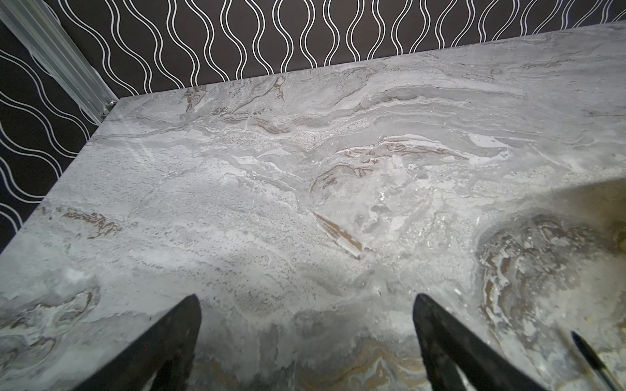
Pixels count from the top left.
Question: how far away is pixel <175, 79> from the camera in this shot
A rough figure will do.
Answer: around 15 in

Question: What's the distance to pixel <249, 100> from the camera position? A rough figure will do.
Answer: around 13 in

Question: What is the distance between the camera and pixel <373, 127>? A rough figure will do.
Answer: around 10 in

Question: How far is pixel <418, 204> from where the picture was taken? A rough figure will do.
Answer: around 7 in

